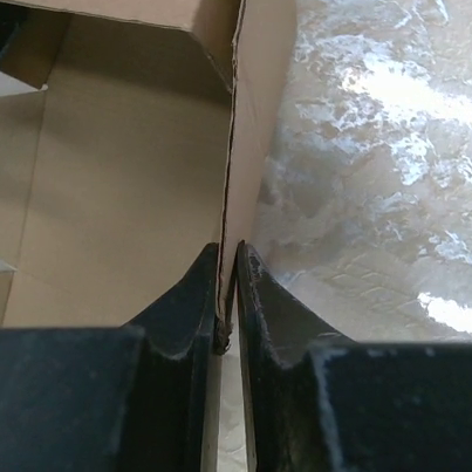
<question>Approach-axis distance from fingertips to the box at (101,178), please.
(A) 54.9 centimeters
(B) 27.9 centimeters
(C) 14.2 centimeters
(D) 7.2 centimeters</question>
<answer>(D)</answer>
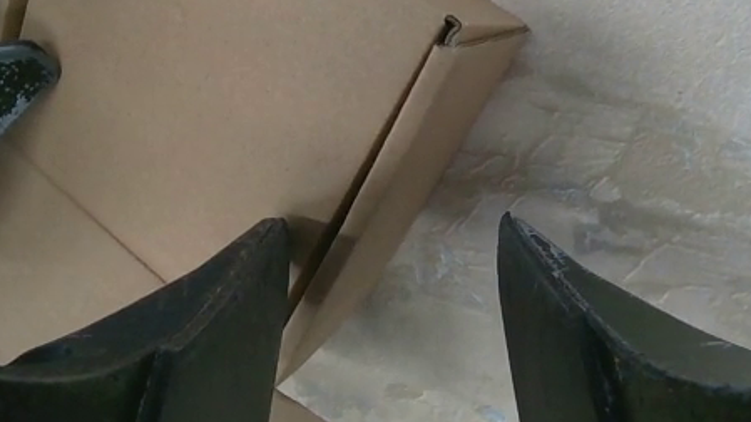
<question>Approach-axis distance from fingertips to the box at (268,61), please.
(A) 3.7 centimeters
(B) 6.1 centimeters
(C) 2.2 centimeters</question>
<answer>(C)</answer>
